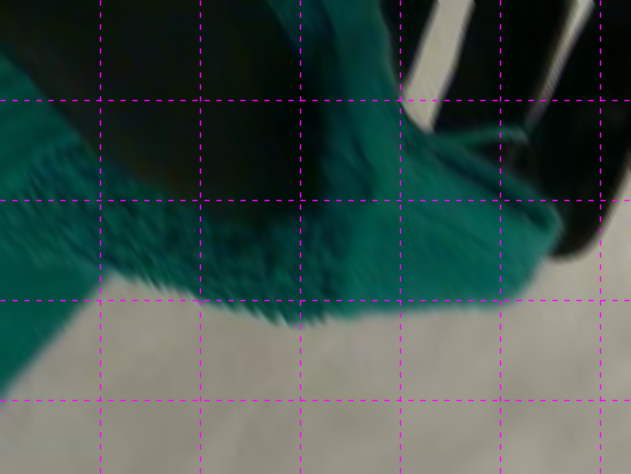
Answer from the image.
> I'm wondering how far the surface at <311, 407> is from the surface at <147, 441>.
about 103 millimeters
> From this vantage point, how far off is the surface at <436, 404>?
about 546 millimeters
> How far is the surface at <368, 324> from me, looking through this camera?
about 553 millimeters
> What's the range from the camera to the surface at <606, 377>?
about 556 millimeters
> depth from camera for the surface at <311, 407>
about 542 millimeters
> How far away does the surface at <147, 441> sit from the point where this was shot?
about 533 millimeters
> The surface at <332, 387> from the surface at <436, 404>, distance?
about 70 millimeters
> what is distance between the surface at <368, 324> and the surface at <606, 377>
about 170 millimeters
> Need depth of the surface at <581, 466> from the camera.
about 543 millimeters
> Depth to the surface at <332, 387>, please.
about 545 millimeters
